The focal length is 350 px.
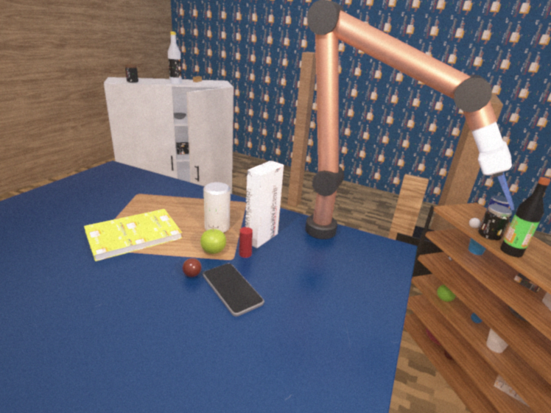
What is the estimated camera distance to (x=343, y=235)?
3.104 ft

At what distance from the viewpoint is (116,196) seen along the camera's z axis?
41.20 inches

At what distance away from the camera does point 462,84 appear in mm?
666

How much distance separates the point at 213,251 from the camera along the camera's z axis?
80.5cm

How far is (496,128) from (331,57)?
364 millimetres

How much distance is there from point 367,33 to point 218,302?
61.8 centimetres

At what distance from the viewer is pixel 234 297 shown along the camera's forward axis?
27.27 inches

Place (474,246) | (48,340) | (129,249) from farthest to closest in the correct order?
(474,246) > (129,249) > (48,340)

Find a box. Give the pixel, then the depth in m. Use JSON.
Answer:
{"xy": [264, 201], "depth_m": 0.817}

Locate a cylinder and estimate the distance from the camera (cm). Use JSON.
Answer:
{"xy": [245, 241], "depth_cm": 80.4}

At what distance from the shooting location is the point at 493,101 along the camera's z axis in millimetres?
1780

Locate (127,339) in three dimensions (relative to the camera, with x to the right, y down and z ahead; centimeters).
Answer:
(-25.5, 22.9, 59.7)

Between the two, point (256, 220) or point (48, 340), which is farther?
point (256, 220)

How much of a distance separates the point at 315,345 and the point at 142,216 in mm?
572

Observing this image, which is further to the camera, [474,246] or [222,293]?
[474,246]

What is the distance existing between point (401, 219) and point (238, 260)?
5.112 ft

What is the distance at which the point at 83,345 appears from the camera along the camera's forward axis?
1.903 feet

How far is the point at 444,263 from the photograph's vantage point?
67.04 inches

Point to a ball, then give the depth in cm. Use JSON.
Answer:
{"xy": [191, 267], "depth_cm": 72.8}

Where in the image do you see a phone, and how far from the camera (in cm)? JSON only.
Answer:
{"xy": [233, 289], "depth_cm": 71.3}

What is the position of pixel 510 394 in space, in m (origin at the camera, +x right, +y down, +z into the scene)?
(0.946, 0.758, 1.402)
